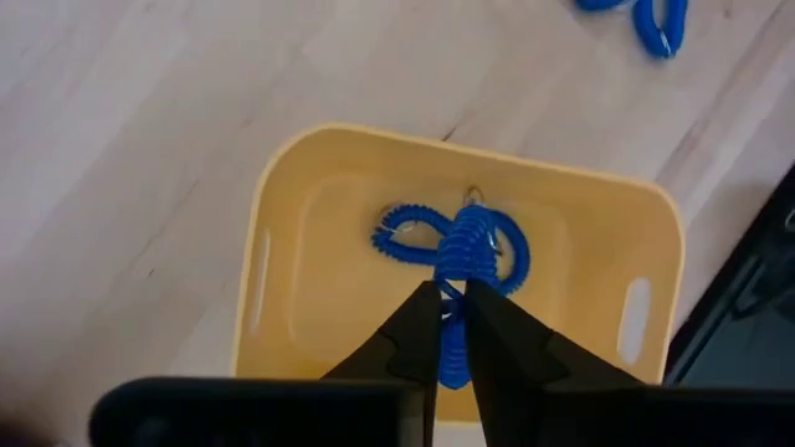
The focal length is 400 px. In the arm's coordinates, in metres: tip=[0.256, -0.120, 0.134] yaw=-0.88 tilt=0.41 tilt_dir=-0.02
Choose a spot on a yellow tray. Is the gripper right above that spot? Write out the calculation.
Yellow tray: at (324, 287)
Going straight down, the gripper lands at: (356, 250)
Gap right in the image: about -0.019 m
Gap up in the image: about -0.022 m
Image right, in the arm's axes = (cos(yaw), sin(yaw)) = (cos(-0.88), sin(-0.88)) = (0.637, -0.771)
Image up, in the arm's axes = (-sin(yaw), cos(yaw)) = (0.771, 0.637)
Move = gap right * image right + gap up * image up = -0.019 * (0.637, -0.771) + (-0.022) * (0.771, 0.637) = (-0.029, 0.001) m
Target = tip + move = (0.256, -0.120) + (-0.029, 0.001) = (0.227, -0.119) m
Length of the move = sqrt((-0.029)^2 + 0.001^2) = 0.029 m
Lined up (within 0.02 m)? 0.029 >= 0.02, so no
